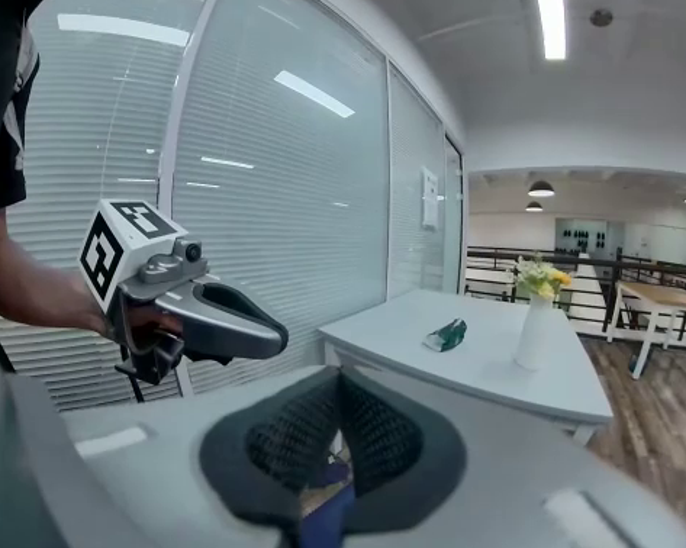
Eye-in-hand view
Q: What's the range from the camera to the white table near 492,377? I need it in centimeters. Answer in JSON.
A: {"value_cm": 53.5}
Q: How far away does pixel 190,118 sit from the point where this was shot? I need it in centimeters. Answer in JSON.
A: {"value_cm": 47.7}
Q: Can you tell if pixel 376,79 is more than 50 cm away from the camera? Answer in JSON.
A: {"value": true}
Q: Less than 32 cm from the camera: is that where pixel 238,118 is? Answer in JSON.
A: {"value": false}
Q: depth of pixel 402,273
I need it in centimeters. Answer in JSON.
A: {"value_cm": 147.6}
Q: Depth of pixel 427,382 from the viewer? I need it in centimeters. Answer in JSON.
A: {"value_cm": 61.2}
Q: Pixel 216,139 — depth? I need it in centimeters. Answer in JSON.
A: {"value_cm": 55.2}
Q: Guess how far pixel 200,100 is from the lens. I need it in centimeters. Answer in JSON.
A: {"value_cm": 48.3}
